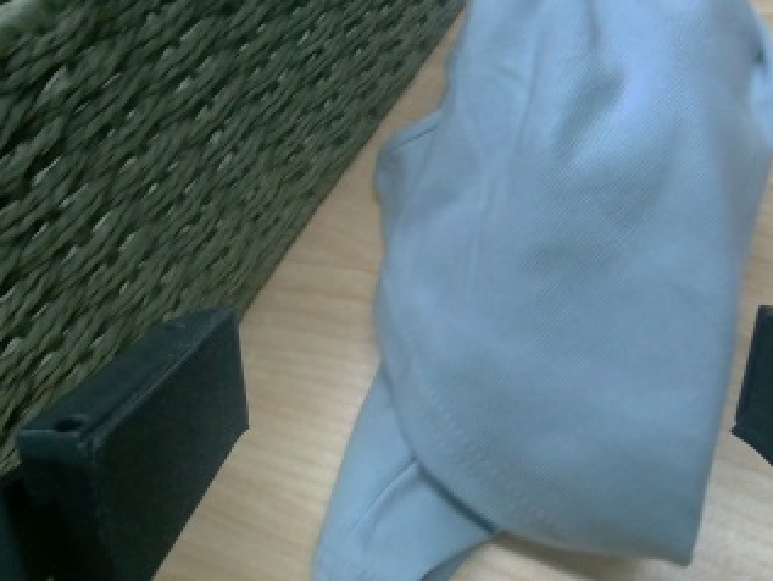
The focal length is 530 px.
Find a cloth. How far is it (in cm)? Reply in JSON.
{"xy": [574, 277], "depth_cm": 13.3}
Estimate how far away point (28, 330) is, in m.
0.126
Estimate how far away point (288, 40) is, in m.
0.177
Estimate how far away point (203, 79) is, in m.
0.150
